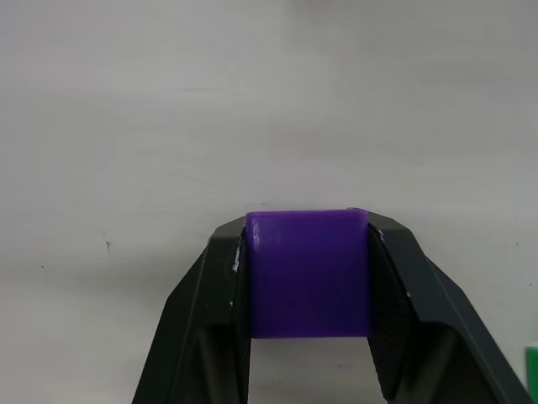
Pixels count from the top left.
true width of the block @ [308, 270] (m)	0.028
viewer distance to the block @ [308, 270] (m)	0.078
